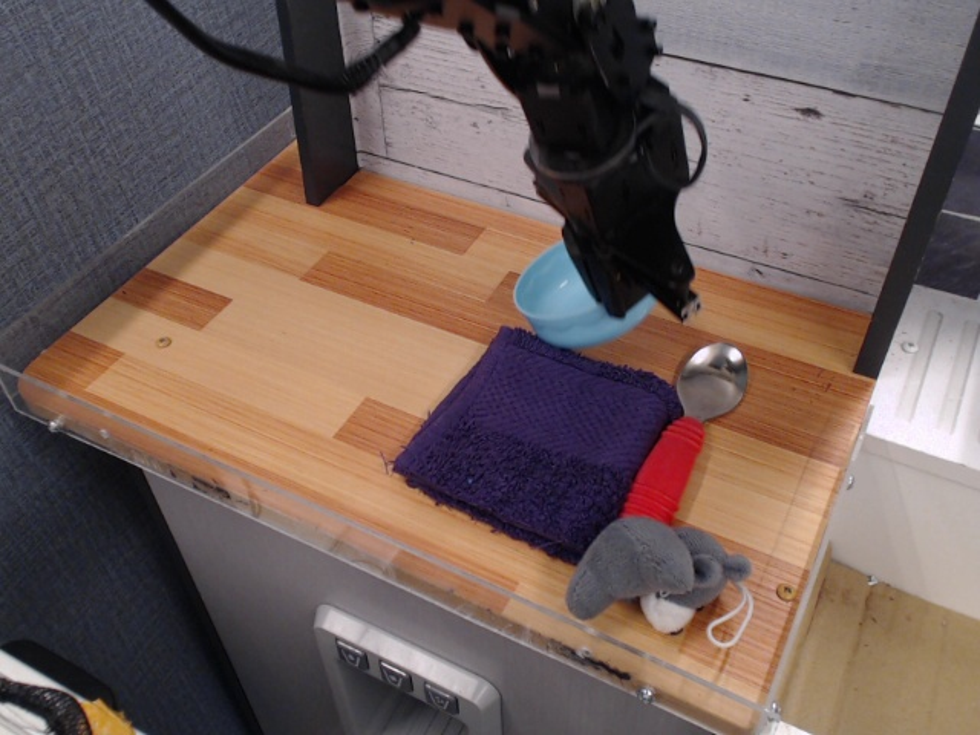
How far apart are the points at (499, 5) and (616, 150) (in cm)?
9.4
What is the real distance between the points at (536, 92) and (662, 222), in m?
0.083
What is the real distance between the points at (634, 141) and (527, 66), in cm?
4.9
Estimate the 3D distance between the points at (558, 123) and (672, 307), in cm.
9.5
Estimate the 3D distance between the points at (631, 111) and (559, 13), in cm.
6.4
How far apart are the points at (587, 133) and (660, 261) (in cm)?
6.3
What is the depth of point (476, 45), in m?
0.304
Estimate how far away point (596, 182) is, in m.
0.343
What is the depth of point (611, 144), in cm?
33.3
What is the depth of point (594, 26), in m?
0.278
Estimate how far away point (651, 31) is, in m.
0.322
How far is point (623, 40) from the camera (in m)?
0.302
